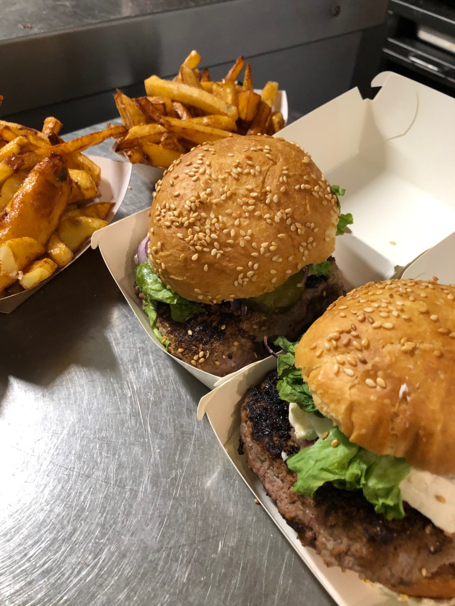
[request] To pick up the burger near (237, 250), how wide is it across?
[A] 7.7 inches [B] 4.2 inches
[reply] B
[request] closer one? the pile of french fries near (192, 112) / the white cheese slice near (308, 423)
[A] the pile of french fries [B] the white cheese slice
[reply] B
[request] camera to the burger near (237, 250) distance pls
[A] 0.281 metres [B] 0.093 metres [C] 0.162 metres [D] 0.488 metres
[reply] A
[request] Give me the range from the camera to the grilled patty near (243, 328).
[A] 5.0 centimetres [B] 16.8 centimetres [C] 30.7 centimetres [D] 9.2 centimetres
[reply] C
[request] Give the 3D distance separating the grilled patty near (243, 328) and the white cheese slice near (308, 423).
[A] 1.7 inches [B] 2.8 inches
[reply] B
